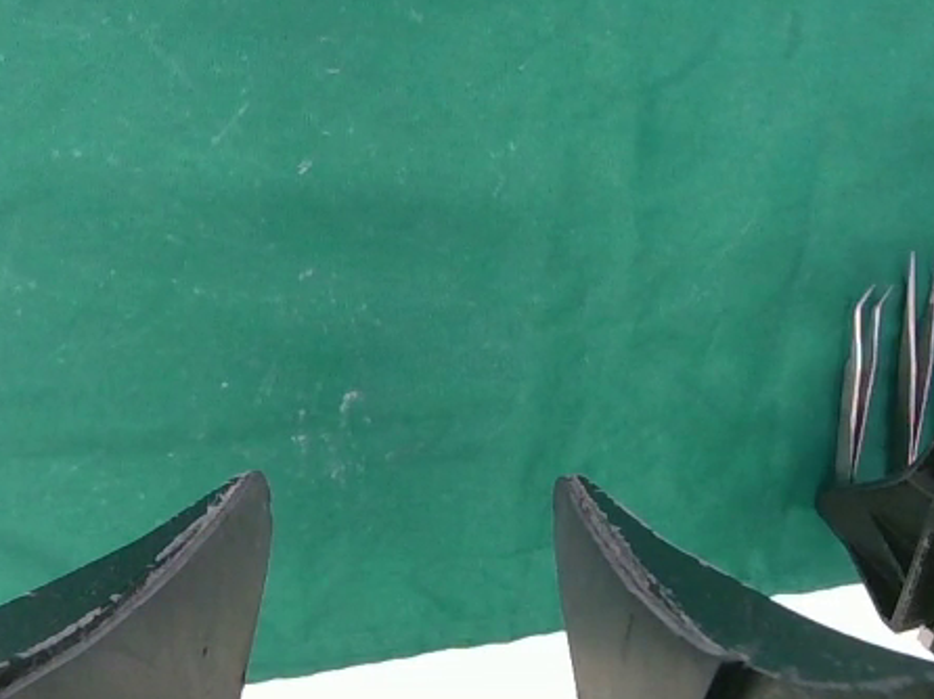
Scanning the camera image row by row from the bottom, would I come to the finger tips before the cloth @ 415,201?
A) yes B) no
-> A
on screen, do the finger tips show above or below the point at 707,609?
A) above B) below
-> A
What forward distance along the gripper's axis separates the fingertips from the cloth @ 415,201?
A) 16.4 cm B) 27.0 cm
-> A
